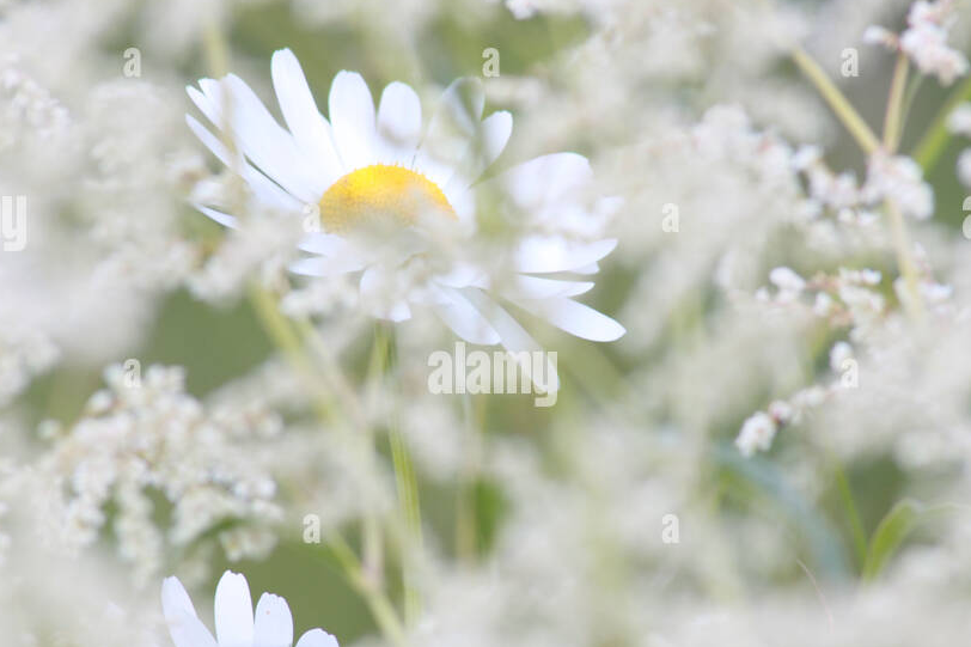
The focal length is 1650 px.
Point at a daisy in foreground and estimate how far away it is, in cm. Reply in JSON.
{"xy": [414, 200], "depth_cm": 17.1}
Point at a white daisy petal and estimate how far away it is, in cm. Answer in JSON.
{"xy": [304, 114], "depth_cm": 17.9}
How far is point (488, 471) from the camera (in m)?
0.171
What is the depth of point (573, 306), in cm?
17.8
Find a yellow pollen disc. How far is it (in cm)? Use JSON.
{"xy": [379, 200], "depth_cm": 17.3}
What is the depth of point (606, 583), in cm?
15.8
